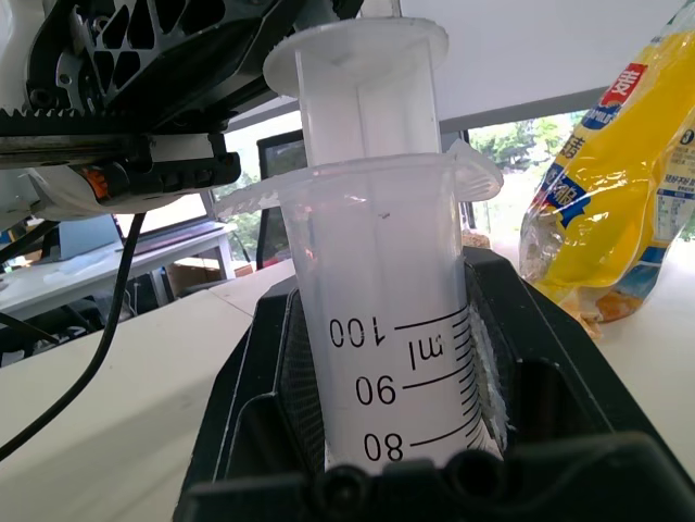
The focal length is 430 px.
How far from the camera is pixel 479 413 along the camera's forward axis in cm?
8.0

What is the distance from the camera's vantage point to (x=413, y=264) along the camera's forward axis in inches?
2.89

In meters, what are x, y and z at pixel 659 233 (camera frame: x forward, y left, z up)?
(0.260, -0.196, 0.017)

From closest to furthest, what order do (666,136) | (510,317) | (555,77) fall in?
(510,317), (666,136), (555,77)

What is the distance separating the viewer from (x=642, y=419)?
6.1 cm

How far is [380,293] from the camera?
0.241ft

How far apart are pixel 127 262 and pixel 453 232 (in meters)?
0.185

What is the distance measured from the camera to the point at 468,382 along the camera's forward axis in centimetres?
7.8

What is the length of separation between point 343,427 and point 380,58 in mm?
66

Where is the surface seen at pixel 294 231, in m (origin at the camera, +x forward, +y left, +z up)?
(0.077, 0.008, 0.005)

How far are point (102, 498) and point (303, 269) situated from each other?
250mm

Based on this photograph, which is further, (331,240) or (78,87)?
(78,87)

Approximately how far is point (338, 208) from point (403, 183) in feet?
0.038

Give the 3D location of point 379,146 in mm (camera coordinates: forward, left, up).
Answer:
(77, -7, 20)

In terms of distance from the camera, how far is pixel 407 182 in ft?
0.236

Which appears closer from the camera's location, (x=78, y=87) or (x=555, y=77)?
(x=78, y=87)

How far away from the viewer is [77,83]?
0.107 m

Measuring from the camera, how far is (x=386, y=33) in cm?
7.1

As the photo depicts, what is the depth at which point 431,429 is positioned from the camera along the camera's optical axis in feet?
0.249

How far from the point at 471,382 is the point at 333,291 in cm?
3.0

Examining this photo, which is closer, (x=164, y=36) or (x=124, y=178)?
(x=164, y=36)

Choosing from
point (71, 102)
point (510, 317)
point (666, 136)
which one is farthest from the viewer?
point (666, 136)
